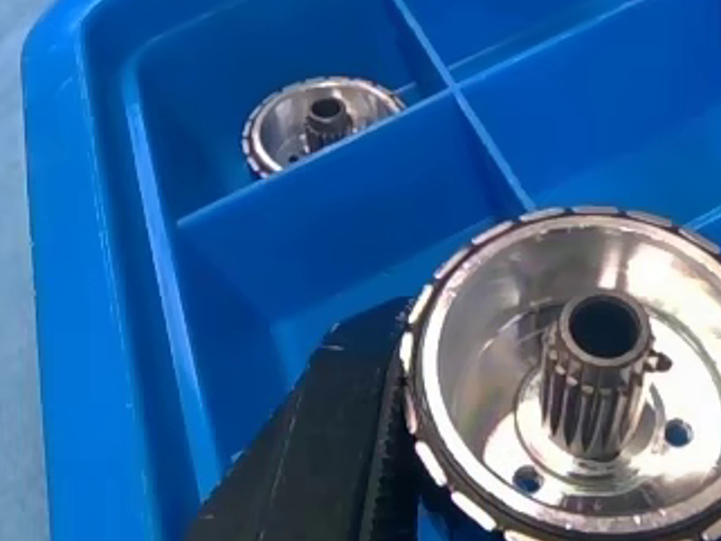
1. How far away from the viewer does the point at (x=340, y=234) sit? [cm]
The depth is 17.1 cm.
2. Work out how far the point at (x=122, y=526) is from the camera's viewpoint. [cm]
11.3 cm.
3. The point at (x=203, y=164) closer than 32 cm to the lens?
yes
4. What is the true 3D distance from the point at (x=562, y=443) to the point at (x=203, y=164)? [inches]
Looks like 5.5 in.
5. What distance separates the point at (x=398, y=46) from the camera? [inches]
Close to 8.0 in.
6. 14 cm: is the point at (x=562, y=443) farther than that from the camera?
no
